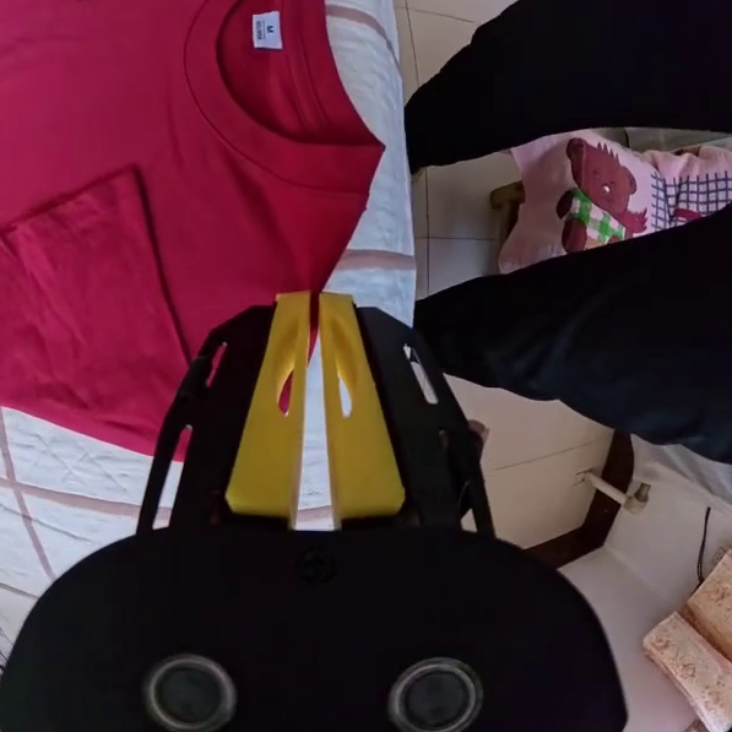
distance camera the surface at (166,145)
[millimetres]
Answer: approx. 162 millimetres
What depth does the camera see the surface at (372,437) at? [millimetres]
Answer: approx. 80 millimetres
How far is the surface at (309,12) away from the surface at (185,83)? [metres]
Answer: approx. 0.106 metres
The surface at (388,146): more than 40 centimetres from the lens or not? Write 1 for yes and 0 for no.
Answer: 0
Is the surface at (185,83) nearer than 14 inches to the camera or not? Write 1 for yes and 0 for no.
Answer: 1
